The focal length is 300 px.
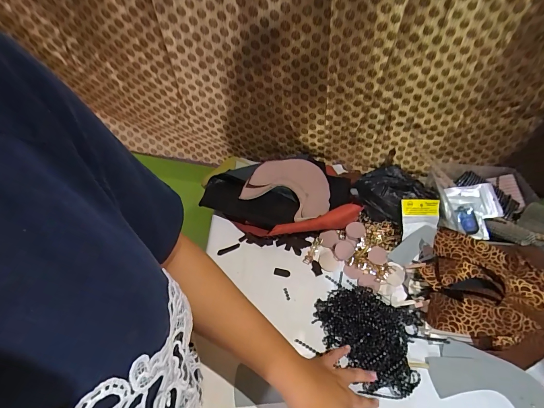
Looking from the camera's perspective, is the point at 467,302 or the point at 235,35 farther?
the point at 235,35

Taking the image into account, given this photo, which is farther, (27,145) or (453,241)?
(453,241)

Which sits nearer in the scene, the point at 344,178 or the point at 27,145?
the point at 27,145

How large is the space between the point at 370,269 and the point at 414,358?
0.145 metres

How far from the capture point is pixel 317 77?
561mm

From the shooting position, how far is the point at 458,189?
58.8cm

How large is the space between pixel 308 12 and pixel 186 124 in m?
0.364

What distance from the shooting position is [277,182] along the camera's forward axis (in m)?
0.606

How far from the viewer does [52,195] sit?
15.2 centimetres

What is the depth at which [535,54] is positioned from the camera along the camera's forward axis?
1.571 ft

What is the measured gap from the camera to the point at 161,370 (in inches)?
7.43

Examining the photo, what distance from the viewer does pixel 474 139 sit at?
61.5 centimetres

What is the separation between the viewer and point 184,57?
56.6 cm

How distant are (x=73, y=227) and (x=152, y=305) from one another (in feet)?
0.229

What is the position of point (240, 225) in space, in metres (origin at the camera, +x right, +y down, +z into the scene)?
(-0.060, 0.040, 0.565)

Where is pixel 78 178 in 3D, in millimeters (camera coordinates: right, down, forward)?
(-113, -15, 174)

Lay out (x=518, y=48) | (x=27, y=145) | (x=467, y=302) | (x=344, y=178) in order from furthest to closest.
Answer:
1. (x=344, y=178)
2. (x=518, y=48)
3. (x=467, y=302)
4. (x=27, y=145)

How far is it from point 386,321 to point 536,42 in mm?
496

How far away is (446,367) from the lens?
436mm

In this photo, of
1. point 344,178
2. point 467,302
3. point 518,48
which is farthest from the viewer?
point 344,178

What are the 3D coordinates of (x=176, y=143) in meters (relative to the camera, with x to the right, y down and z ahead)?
(-0.251, -0.160, 0.780)

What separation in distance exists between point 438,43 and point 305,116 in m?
0.258

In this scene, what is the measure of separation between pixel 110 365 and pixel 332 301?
37.5cm
